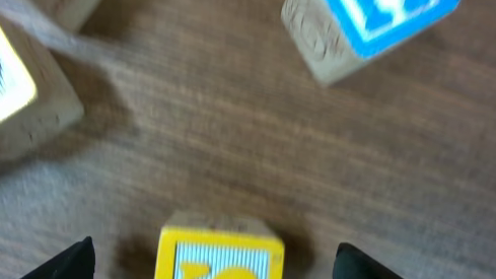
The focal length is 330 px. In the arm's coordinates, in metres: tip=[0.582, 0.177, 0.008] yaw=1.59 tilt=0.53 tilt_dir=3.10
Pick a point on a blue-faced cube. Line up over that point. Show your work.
Blue-faced cube: pixel (364, 1)
Spot straight below the gripper: (213, 258)
Gap right in the image ≈ 0.037 m
Gap up in the image ≈ 0.067 m
Image right, in the arm's axes = (cos(yaw), sin(yaw)) = (cos(1.59), sin(1.59)) = (-0.019, 1.000)
Image up, in the arm's axes = (-sin(yaw), cos(yaw)) = (-1.000, -0.019)
Move = gap right × image right + gap up × image up = 0.037 × (-0.019, 1.000) + 0.067 × (-1.000, -0.019) = (-0.068, 0.036) m
New position = tip + move = (0.582, 0.177) + (-0.068, 0.036) = (0.514, 0.213) m
Length of the move = √((-0.068)² + 0.036²) = 0.077 m
Lined up before moving (within 0.02 m)? 0.077 ≥ 0.02, so no
